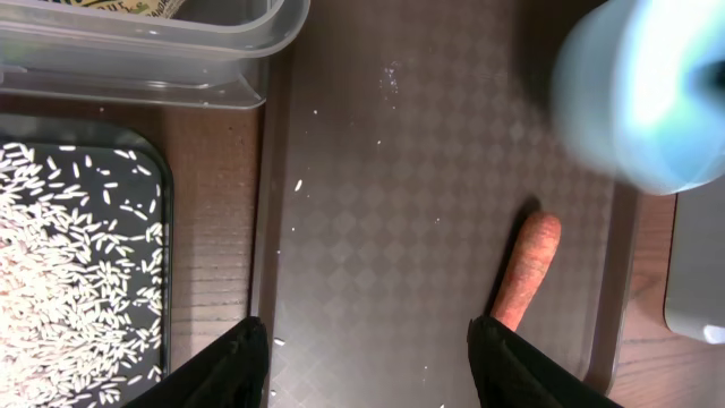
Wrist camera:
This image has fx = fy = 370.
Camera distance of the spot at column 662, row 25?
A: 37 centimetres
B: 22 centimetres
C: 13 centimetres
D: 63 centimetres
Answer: B: 22 centimetres
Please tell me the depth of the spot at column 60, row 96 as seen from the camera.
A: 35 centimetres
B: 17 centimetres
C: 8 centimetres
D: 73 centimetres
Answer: B: 17 centimetres
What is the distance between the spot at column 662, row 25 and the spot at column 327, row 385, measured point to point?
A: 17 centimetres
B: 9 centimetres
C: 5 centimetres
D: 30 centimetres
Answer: D: 30 centimetres
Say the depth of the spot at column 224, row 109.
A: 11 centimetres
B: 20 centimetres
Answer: B: 20 centimetres
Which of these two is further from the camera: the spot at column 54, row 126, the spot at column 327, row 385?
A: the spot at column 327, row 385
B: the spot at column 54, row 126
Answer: A: the spot at column 327, row 385
